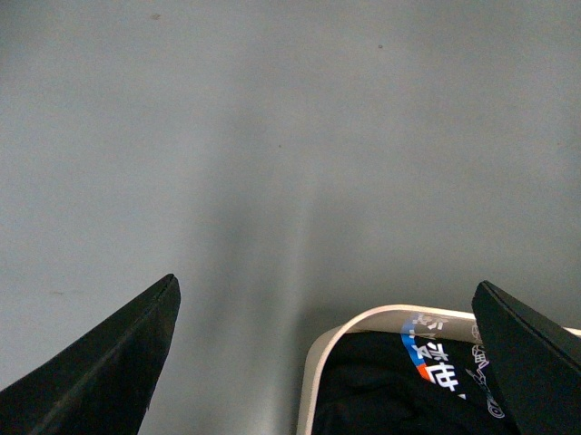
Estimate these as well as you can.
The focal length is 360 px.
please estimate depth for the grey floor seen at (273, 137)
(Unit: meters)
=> around 0.479 meters
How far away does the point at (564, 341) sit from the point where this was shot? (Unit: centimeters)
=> around 7.6 centimeters
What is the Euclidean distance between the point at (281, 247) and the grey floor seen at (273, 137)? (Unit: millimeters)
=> around 152 millimeters
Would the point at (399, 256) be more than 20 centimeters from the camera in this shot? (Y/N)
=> Y
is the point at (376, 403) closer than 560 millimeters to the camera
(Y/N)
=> Y
